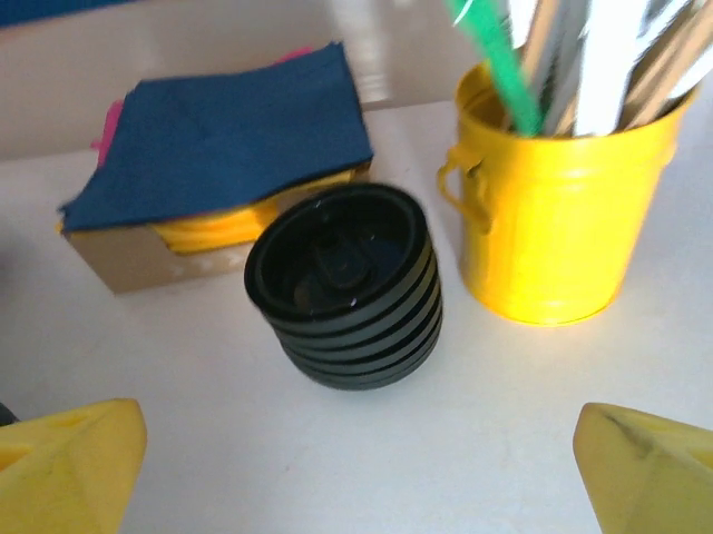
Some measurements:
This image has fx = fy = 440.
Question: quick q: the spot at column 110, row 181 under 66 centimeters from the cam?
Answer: Yes

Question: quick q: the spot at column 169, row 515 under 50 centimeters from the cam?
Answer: Yes

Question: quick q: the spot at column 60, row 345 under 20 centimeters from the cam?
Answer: No

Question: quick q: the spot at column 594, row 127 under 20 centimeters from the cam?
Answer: Yes

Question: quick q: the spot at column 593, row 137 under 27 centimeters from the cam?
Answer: Yes

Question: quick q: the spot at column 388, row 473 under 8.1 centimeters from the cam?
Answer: No

